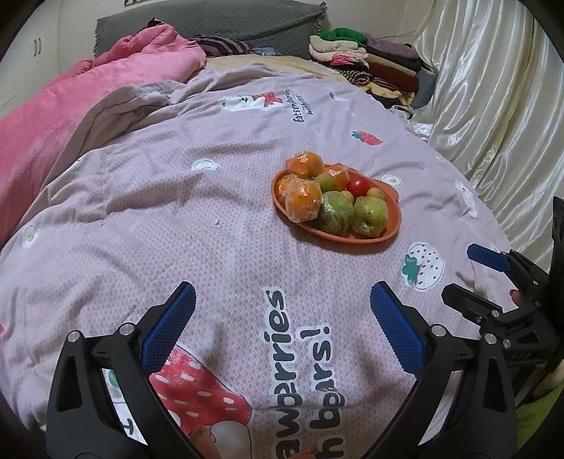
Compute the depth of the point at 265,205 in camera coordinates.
Approximately 23.0 centimetres.
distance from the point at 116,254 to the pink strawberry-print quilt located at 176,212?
Best guess: 8.0 centimetres.
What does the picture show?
A round orange-red dish of fruit sits on a bed with a strawberry-print cover, with black and blue gripper parts in the foreground.
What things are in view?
A dish of orange, green and red fruit, a printed bed cover, a pink cloth, a stack of folded fabrics, a shiny curtain and gripper parts.
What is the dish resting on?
It is on a bed covered with a pale strawberry-print fabric.
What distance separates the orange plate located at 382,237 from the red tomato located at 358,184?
Estimated: 8.8 centimetres.
